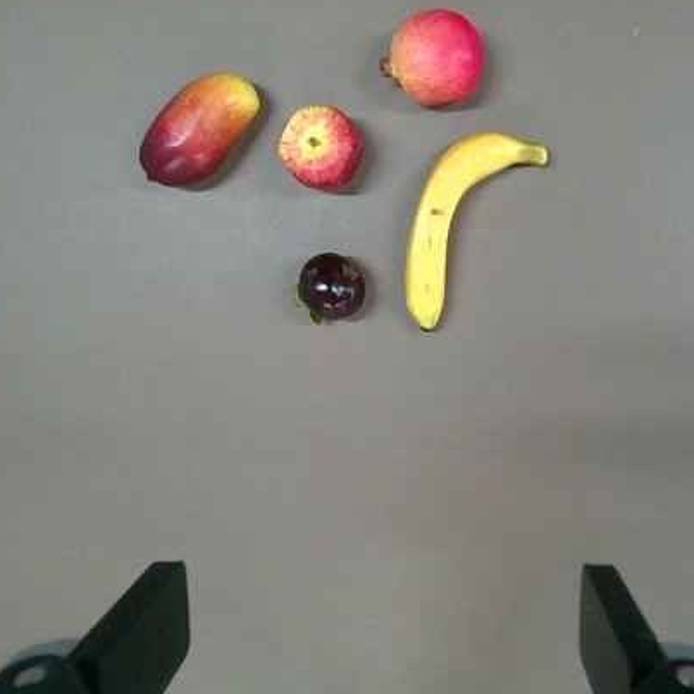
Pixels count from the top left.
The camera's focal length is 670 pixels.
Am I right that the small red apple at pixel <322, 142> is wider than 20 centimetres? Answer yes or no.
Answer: no
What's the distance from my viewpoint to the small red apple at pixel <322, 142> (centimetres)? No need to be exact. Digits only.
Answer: 55
